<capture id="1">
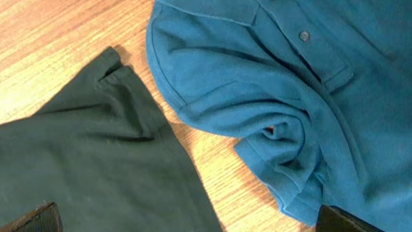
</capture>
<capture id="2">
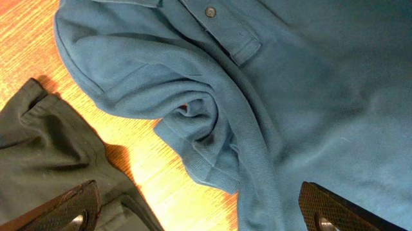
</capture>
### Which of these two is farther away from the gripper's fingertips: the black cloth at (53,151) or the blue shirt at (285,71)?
black cloth

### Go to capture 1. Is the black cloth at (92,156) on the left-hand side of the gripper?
Yes.

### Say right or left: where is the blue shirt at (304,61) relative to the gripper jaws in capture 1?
right

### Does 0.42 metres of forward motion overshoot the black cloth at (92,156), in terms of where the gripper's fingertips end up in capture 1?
Yes.

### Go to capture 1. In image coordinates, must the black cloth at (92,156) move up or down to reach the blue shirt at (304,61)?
up

